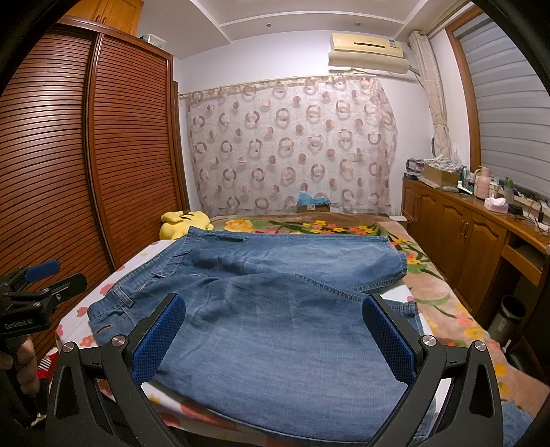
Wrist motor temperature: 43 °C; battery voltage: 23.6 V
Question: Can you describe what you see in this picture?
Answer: A bedroom with blue denim spread over a flower-patterned bed, a patterned curtain behind it, an air conditioner high on the wall, and wooden cabinets on both sides, seen past blue-padded gripper jaws.

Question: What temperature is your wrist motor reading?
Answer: 43 °C

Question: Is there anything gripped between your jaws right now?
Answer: No, my jaws are open with nothing gripped between them.

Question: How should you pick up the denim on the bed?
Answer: Pinch a fold and lift slowly.

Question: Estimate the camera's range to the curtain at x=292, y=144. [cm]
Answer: 210

